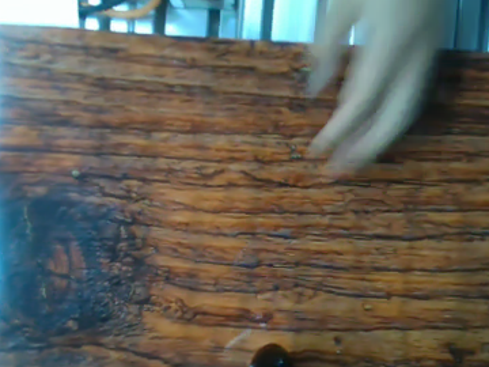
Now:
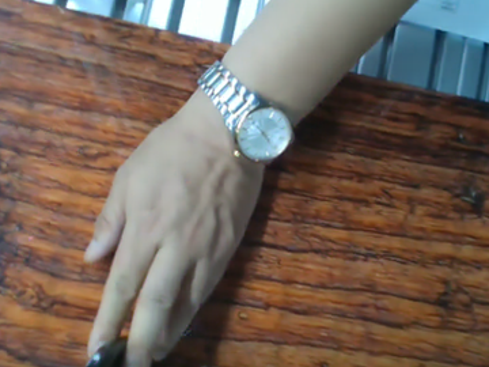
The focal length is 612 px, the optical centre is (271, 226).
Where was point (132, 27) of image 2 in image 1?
[228, 43]
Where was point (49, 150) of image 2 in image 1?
[171, 175]
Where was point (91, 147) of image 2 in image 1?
[207, 167]
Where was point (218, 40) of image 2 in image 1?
[310, 40]
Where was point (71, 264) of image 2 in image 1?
[205, 277]
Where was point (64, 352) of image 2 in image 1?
[210, 356]
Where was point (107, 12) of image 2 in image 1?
[204, 32]
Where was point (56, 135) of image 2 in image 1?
[174, 160]
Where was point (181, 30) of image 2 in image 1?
[274, 37]
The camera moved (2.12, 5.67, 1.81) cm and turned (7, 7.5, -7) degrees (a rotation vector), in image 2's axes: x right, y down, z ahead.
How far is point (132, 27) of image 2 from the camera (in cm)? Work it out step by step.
Match in image 1: (228, 43)
Lens distortion: small
Corrected for the turn = (228, 43) rotated by (-7, -7.5, 7) degrees = (167, 111)
Parallax in y = 111 - 27 = 84 px
Pixels from centre = 111 - 226 = -115 px
Depth = (focal length * move down - pixels from centre * move ahead) / parallax = (612 * 5.67 - (-115) * 1.81) / 84 = (3470.04 - (-208.15)) / 84 = 3678.19 / 84 = 43.8 cm
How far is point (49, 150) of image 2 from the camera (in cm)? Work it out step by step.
Match in image 1: (171, 175)
Lens distortion: small
Corrected for the turn = (171, 175) rotated by (-7, -7.5, 7) degrees = (90, 232)
Parallax in y = 232 - 150 = 82 px
Pixels from centre = 232 - 226 = 6 px
Depth = (focal length * move down - pixels from centre * move ahead) / parallax = (612 * 5.67 - 6 * 1.81) / 82 = (3470.04 - 10.86) / 82 = 3459.18 / 82 = 42.2 cm
